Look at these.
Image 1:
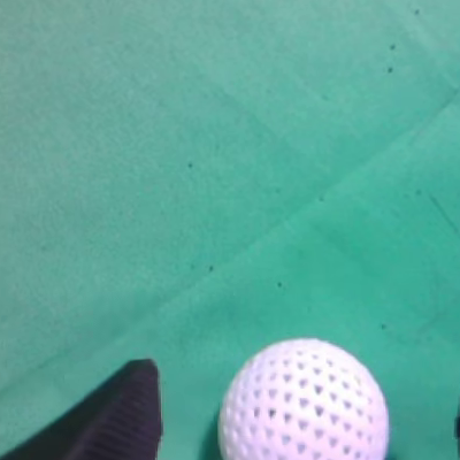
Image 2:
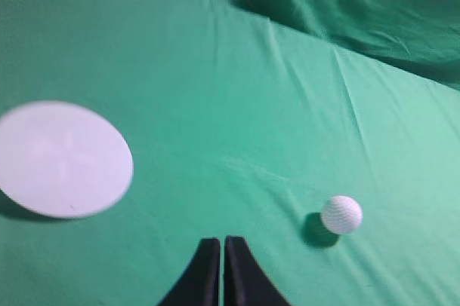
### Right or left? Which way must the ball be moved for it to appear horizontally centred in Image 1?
left

